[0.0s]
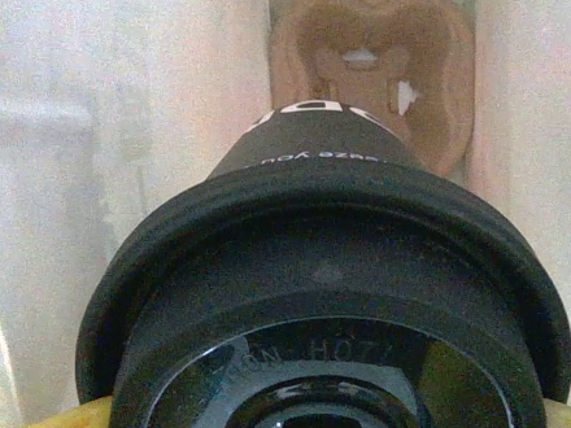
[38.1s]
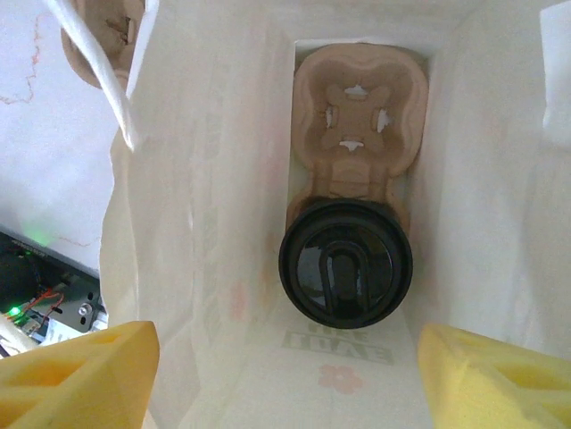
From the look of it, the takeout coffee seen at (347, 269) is 22.2 cm from the camera.
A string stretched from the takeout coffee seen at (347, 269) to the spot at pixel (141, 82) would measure 16.6 cm.
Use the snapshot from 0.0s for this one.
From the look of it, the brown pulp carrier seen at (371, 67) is 28.8 cm from the camera.
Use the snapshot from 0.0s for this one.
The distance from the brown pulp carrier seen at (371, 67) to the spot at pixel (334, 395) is 24.6 cm.
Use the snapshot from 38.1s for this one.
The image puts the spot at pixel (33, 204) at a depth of 39.5 cm.
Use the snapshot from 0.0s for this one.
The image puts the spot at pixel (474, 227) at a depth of 7.3 cm.
